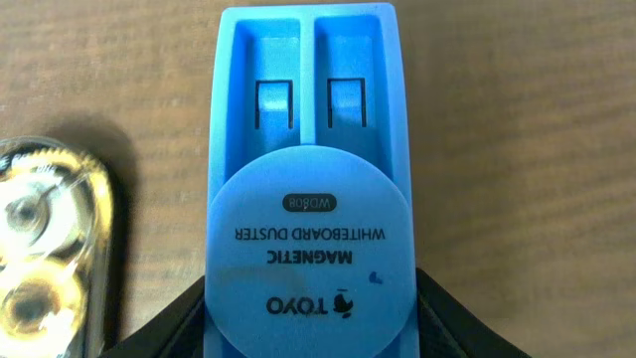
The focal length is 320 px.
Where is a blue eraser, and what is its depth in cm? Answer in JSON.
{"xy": [310, 267], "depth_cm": 7.5}
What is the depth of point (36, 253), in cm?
9.5
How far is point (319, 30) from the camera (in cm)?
9.4
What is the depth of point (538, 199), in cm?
10.4
